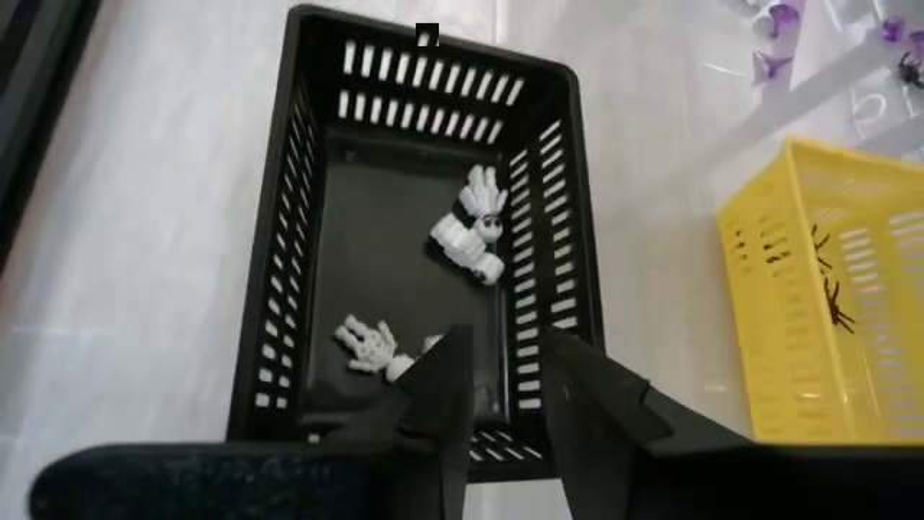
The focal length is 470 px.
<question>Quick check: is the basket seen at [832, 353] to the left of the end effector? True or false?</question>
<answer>False.</answer>
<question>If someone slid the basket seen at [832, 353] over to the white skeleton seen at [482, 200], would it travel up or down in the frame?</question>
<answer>Up.</answer>
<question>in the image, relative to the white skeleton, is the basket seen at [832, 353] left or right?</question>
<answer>Right.</answer>
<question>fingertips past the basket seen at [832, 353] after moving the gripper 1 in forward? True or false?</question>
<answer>False.</answer>
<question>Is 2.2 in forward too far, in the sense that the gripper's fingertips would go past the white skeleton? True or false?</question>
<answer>False.</answer>
